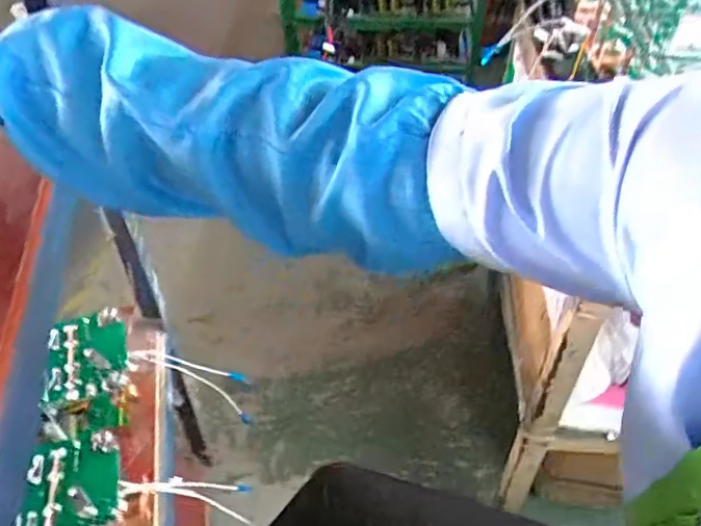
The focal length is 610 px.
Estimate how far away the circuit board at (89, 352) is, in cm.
68.5
